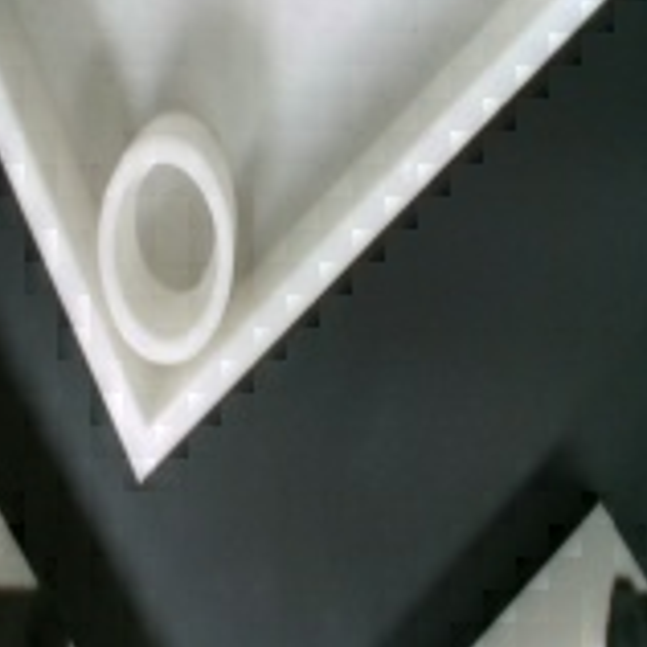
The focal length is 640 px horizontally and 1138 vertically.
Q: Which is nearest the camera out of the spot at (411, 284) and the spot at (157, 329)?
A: spot at (157, 329)
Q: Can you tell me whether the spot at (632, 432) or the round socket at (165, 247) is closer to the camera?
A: round socket at (165, 247)
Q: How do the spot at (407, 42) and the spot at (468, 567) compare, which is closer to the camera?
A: spot at (407, 42)
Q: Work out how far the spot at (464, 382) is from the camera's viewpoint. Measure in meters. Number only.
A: 0.197
